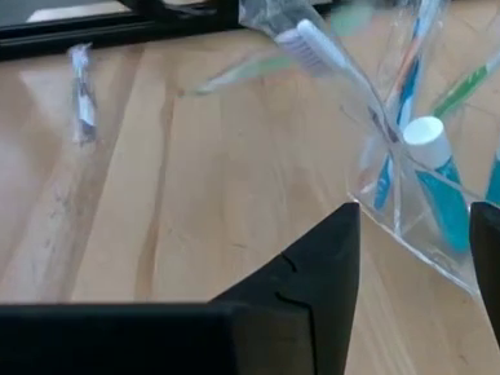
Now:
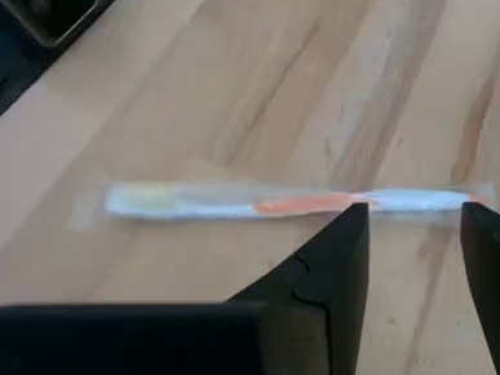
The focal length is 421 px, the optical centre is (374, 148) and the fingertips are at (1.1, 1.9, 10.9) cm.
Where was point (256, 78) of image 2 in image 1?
out of view
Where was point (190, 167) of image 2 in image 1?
out of view
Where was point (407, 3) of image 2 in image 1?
[63, 210]
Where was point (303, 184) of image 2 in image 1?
out of view
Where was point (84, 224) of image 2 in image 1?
out of view
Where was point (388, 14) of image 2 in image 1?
[44, 228]
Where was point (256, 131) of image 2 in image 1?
out of view
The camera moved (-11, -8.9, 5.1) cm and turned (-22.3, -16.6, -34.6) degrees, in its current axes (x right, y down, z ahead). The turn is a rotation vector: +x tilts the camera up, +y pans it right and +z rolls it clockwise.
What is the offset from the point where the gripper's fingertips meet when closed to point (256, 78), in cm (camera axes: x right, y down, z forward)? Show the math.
In image 1: out of view, so can't triangulate
Estimated depth ≈ 23.2 cm
Right of the camera = (x − centre x) × depth / focal length = (256 − 374) × 23.2 / 421 = -6.5 cm
Down from the camera = (y − centre y) × depth / focal length = (78 − 148) × 23.2 / 421 = -3.9 cm
From the fingertips = (right, down, depth) − fingertips = (-6.5, -3.9, 23.2) − (1.1, 1.9, 10.9) = (-7.6, -5.8, 12.3) cm
Between the fingers? no
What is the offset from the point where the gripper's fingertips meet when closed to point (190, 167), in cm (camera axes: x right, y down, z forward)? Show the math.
In image 1: out of view, so can't triangulate
Estimated depth ≈ 20.6 cm
Right of the camera = (x − centre x) × depth / focal length = (190 − 374) × 20.6 / 421 = -9.0 cm
Down from the camera = (y − centre y) × depth / focal length = (167 − 148) × 20.6 / 421 = 0.9 cm
From the fingertips = (right, down, depth) − fingertips = (-9.0, 0.9, 20.6) − (1.1, 1.9, 10.9) = (-10.1, -1.0, 9.7) cm
Between the fingers? no
